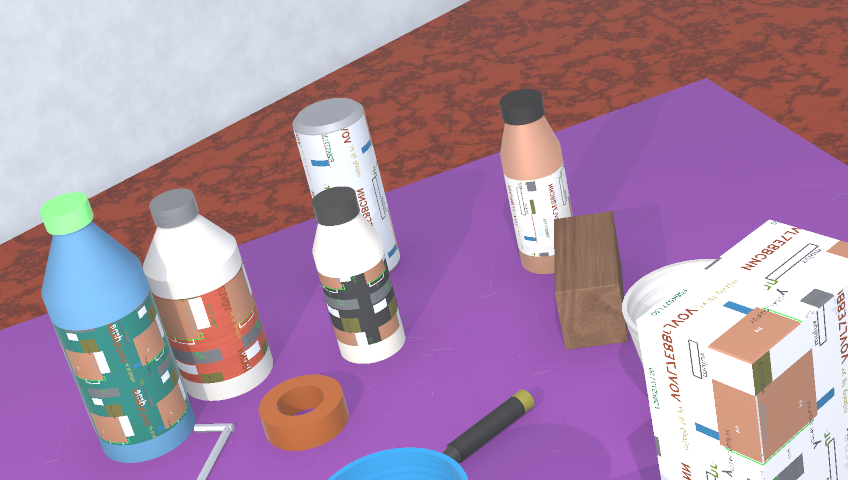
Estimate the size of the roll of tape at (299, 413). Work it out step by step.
True size ≈ 5.5 cm
Opposite edges: (262, 424), (344, 401)
Size in the image = √((344 - 262)² + (424 - 401)²) = 85 px
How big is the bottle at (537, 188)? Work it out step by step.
True size ≈ 13.6 cm
Opposite edges: (519, 90), (553, 272)
Size in the image = √((553 - 519)² + (272 - 90)²) = 185 px
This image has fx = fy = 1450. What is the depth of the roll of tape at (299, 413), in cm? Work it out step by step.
Distance = focal length × true size / size in the image = 1450 × 5.5 / 85 = 93.8 cm
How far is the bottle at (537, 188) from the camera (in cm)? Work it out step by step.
Distance = focal length × true size / size in the image = 1450 × 13.6 / 185 = 106.6 cm
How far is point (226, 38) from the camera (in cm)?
346.5
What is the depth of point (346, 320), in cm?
98.3
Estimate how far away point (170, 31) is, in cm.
336.1
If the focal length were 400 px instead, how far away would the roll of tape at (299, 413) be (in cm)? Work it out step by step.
Distance = focal length × true size / size in the image = 400 × 5.5 / 85 = 25.9 cm
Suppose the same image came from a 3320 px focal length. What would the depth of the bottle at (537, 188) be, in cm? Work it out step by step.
Distance = focal length × true size / size in the image = 3320 × 13.6 / 185 = 244.1 cm
